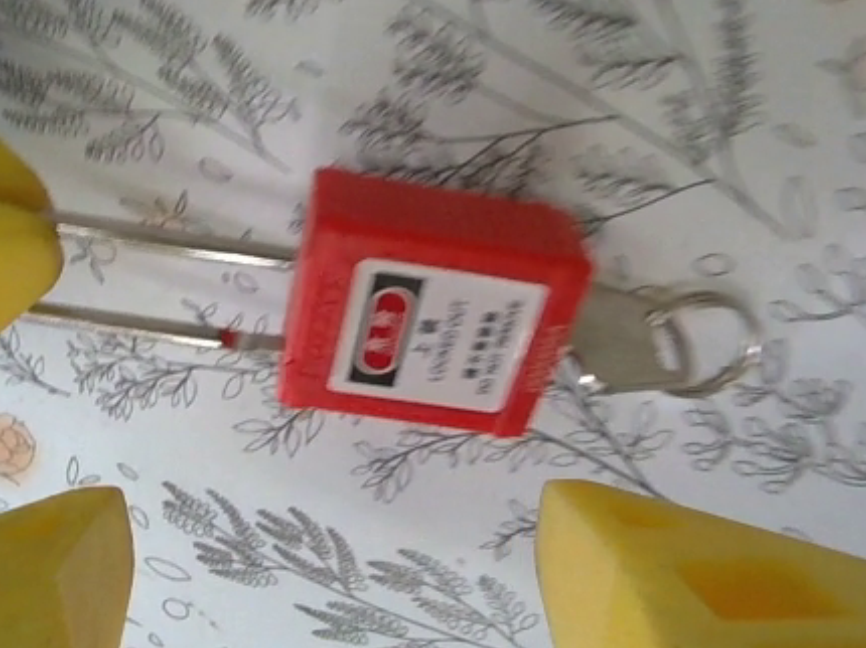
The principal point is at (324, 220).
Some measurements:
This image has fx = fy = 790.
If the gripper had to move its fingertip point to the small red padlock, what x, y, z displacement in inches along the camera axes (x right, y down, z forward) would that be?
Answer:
[0.6, -0.8, 1.3]
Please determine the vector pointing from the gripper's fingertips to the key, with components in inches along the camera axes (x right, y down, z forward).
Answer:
[2.5, -0.5, 2.2]
